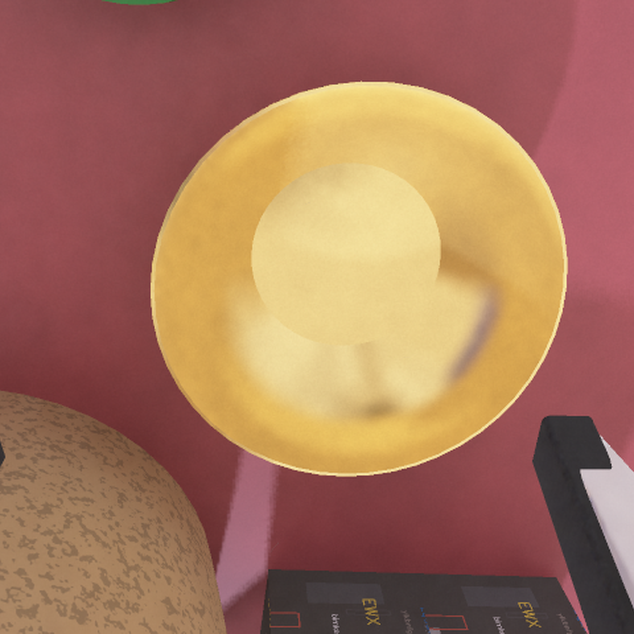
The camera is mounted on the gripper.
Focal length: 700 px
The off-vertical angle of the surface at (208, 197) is 36 deg.
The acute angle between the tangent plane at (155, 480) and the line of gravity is 11 deg.
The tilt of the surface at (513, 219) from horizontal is 57 deg.
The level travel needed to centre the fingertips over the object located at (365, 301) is 3.1 cm.
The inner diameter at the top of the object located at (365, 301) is 11.9 cm.
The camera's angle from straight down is 23 deg.
